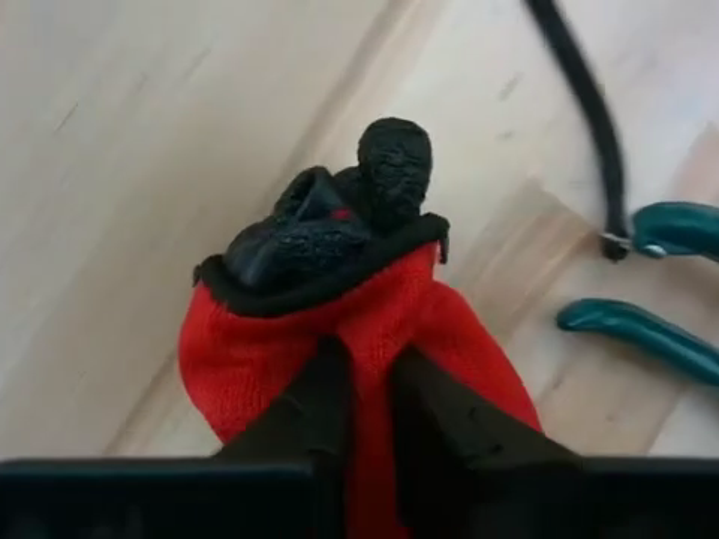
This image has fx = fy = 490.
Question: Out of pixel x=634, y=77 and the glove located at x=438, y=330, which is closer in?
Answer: the glove located at x=438, y=330

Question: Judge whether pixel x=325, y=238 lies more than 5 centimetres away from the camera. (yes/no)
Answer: yes

